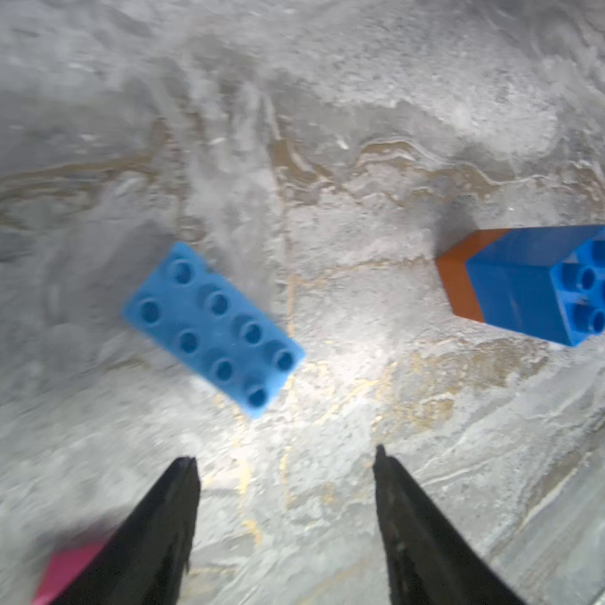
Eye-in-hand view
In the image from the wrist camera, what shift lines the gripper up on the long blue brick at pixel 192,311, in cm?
left by 3.3, up by 2.8

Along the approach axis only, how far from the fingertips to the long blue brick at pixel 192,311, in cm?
3.8

